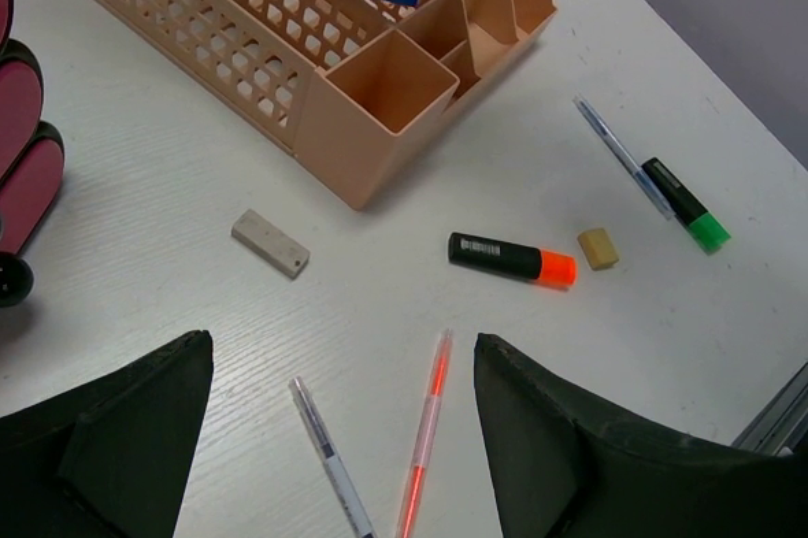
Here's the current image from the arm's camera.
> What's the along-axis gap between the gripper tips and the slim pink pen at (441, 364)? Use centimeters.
Close to 11.3cm.
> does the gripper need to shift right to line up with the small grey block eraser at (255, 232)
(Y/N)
N
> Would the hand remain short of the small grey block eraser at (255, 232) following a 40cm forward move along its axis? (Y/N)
N
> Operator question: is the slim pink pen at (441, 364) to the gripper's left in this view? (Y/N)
N
